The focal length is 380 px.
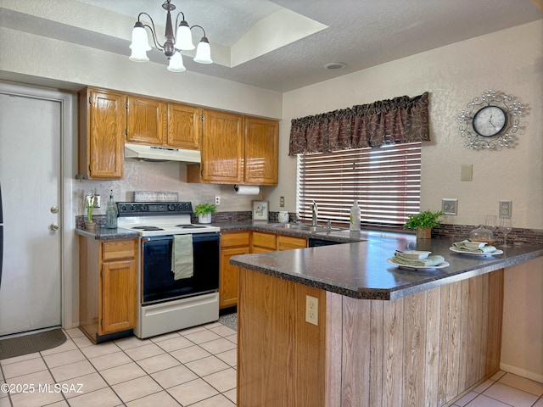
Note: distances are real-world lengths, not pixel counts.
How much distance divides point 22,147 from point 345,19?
279cm

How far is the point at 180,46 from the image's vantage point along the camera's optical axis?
2279 millimetres

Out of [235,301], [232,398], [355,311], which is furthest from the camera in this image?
[235,301]

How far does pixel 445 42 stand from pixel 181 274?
2.84m

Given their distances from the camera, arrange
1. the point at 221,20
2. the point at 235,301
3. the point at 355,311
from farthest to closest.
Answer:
the point at 235,301 > the point at 221,20 > the point at 355,311

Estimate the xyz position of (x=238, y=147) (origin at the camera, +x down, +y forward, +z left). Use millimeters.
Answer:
(-625, 4176, 362)

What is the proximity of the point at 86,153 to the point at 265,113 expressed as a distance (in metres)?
1.97

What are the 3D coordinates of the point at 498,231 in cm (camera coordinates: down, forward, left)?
(19, 261, -157)

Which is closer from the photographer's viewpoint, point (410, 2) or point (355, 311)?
point (355, 311)

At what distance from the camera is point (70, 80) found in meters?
3.04

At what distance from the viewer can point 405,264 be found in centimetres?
167

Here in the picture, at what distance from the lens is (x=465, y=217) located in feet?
9.33

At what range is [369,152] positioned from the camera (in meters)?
3.59

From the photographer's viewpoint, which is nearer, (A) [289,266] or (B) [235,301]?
(A) [289,266]

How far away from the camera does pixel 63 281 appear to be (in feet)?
11.1

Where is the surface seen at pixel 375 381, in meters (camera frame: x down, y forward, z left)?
(0.81, 1.71, -0.47)

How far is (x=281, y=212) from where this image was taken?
14.4ft

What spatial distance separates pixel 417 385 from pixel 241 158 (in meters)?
2.89

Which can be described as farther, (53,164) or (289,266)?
(53,164)

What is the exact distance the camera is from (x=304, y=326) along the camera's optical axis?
1586 millimetres

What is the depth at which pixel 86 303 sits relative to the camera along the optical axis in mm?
3283

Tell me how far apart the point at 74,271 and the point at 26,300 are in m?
0.42

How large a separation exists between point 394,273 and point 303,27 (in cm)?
205
